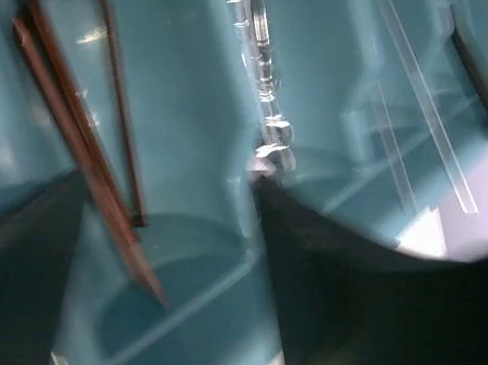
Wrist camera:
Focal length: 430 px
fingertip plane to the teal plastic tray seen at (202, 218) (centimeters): 3.9
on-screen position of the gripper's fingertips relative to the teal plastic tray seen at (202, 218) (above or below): above
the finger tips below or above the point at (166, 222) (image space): above
